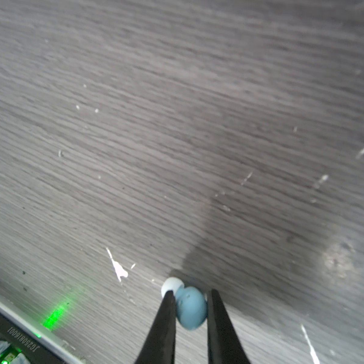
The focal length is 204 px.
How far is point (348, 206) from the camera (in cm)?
7.0
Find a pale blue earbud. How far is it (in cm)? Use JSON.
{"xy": [192, 311], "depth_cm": 8.7}
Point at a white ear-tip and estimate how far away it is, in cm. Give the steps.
Position in the image: (172, 283)
Endpoints: (160, 292), (180, 279)
Size in pixels = √((180 - 160)² + (292 - 279)²) = 24 px
Actual size ≈ 1.2 cm
Depth = focal length × actual size / size in pixels = 204 × 1.2 / 24 = 10.2 cm
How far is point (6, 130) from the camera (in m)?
0.115
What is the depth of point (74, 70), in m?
0.090
